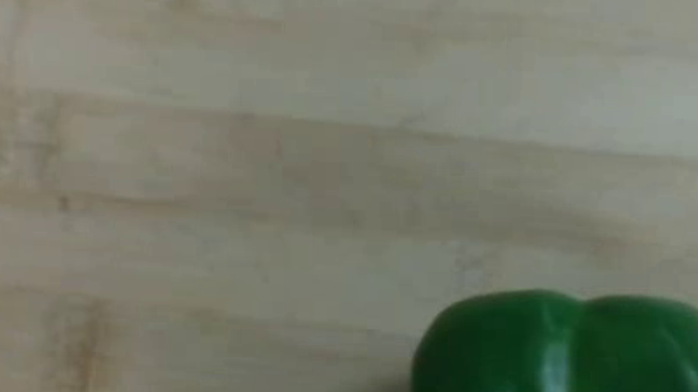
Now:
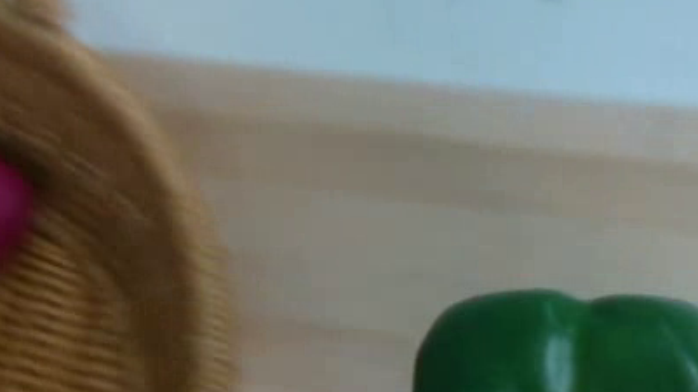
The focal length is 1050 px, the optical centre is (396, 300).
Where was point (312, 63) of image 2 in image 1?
out of view
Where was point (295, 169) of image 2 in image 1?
out of view
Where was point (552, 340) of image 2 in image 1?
moved
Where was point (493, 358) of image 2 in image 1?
moved
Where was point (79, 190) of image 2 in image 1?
out of view
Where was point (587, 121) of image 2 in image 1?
out of view
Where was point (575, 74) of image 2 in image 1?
out of view
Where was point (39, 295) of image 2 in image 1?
out of view
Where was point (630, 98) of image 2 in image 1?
out of view
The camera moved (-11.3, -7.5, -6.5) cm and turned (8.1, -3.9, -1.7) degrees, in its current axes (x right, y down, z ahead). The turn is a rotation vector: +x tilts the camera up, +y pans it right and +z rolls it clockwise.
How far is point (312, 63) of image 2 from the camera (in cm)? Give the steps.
Same point in image 1: out of view, so can't triangulate
Depth ≈ 38.9 cm
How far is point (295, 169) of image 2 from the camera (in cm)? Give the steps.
Same point in image 1: out of view, so can't triangulate
Depth ≈ 37.3 cm
